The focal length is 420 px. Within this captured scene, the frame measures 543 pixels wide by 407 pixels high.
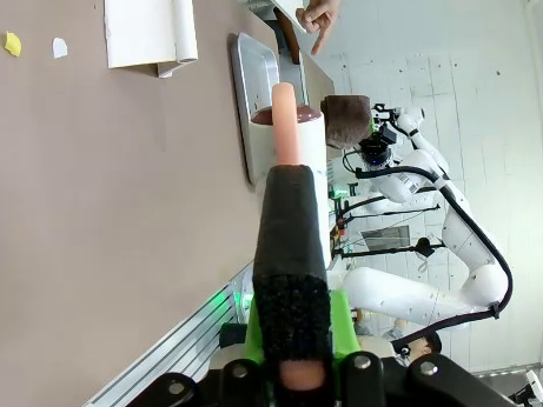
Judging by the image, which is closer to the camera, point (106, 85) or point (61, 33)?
point (61, 33)

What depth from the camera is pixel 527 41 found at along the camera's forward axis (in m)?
3.327

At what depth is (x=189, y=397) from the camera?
0.094m

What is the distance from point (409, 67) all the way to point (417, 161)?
3067 millimetres

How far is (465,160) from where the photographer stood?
377.9 centimetres

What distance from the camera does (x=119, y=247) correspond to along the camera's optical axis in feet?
1.577

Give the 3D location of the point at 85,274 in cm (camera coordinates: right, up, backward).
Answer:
(-19.7, -7.4, -41.6)

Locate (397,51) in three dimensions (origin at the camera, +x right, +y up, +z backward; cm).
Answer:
(120.7, 149.0, -382.7)

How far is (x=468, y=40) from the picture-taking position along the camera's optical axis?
3.552 m

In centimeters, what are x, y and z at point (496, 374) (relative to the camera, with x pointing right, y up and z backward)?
(246.3, -189.7, -397.7)

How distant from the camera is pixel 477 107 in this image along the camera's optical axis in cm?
364.7

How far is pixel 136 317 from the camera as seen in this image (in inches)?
19.47

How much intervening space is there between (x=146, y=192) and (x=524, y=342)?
4.611 m

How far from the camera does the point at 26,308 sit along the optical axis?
33.3 cm

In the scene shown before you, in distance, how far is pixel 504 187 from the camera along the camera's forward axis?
3674 millimetres

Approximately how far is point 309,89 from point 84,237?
7.043 ft

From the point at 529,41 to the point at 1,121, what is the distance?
4277 millimetres

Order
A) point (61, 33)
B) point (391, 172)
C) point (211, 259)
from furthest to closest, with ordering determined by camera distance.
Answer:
point (391, 172), point (211, 259), point (61, 33)

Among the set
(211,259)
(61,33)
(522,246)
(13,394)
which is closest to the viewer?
(13,394)

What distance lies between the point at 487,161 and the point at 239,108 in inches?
138.57

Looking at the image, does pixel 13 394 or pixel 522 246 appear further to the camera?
pixel 522 246

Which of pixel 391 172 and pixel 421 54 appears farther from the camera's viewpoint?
pixel 421 54

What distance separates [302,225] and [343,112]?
0.916 metres
